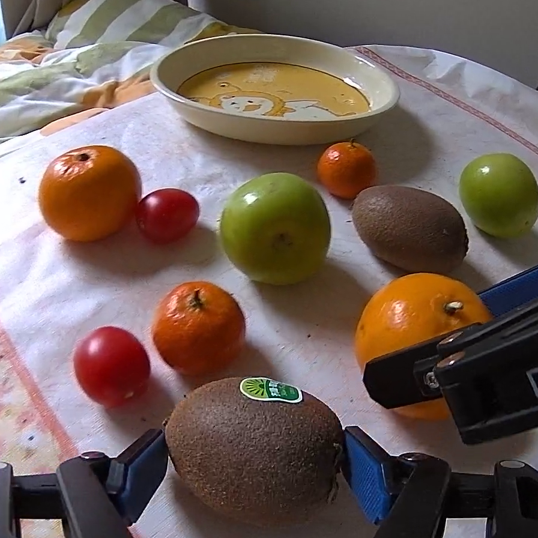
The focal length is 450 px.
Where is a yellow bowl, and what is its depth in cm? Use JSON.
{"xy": [266, 89], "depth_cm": 33.7}
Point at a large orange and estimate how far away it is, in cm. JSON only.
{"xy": [89, 191], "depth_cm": 20.2}
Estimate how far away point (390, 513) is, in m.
0.077
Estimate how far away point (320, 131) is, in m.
0.264
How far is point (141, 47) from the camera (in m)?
0.723
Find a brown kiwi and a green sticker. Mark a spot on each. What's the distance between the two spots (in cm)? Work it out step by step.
Brown kiwi: at (262, 463), depth ≈ 12.1 cm
Green sticker: at (262, 389), depth ≈ 13.7 cm
Gap in the image plane ≈ 1.9 cm
Depth gap = 13.7 - 12.1 = 1.6 cm
Distance = √(gap in the image plane² + depth gap²) = √(1.9² + 1.6²) = 2.5 cm
